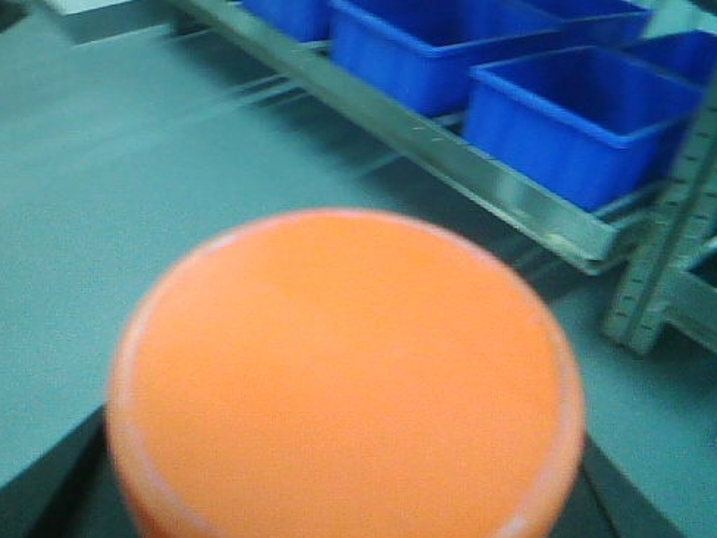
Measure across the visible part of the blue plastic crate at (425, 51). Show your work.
Physical size ≈ 52.1 cm
Edge pixels: (334, 61), (560, 38)
Size in the image = √((560 − 334)² + (61 − 38)²) = 227 px
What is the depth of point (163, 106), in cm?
224.3
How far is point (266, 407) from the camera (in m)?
0.08
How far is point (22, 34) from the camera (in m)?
2.57
